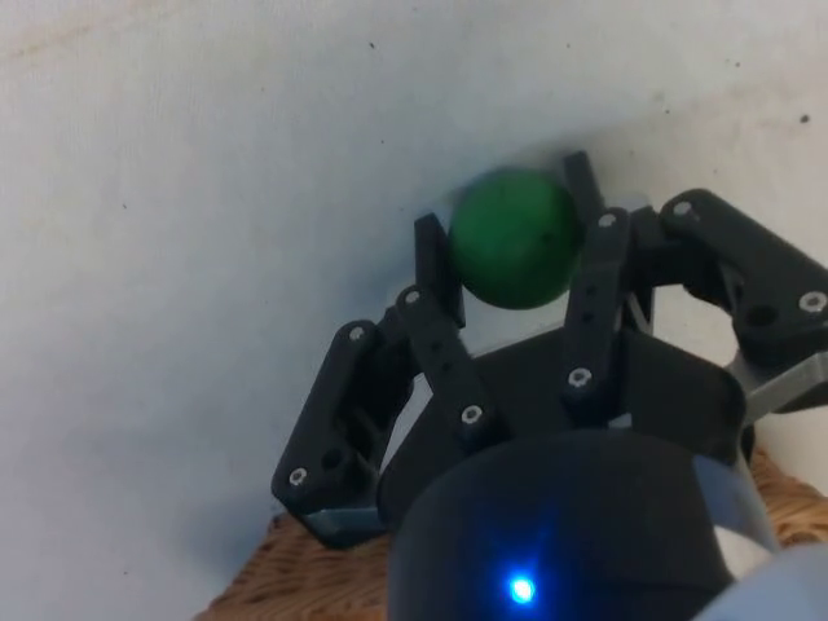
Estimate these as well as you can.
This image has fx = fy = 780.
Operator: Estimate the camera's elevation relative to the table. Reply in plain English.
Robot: The camera is 22 cm above the table.
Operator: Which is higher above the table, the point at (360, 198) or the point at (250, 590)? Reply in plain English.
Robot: Of the point at (360, 198) and the point at (250, 590), the point at (250, 590) is higher.
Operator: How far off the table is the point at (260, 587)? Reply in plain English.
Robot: Relative to the table, the height of the point at (260, 587) is 5 cm.
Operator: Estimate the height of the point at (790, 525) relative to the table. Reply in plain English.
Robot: Relative to the table, the height of the point at (790, 525) is 7 cm.
